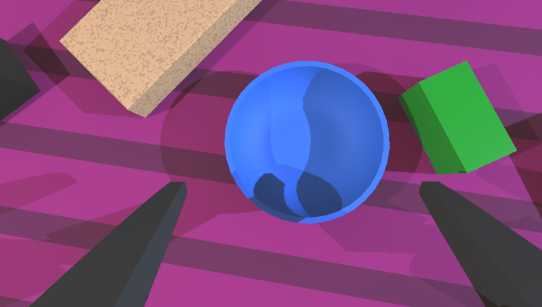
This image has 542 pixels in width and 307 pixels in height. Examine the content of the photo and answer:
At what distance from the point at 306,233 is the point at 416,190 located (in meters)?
0.071

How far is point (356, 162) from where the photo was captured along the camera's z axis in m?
0.156

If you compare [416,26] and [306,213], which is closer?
[306,213]

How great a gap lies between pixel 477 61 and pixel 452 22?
0.029 meters

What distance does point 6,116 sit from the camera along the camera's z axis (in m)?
0.179

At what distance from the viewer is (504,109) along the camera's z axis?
16.5cm

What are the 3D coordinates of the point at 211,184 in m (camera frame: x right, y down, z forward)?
(-0.037, 0.019, 0.169)

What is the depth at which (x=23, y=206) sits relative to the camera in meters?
0.173

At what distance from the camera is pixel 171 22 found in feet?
0.515

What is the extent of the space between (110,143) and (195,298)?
11.0cm

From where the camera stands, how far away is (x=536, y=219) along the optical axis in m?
0.158

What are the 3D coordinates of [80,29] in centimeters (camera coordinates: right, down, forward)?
(-11.1, -7.2, 15.9)

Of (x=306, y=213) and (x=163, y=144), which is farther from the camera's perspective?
(x=163, y=144)

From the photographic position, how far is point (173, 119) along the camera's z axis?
0.174 meters

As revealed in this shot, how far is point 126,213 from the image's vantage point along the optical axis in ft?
0.556
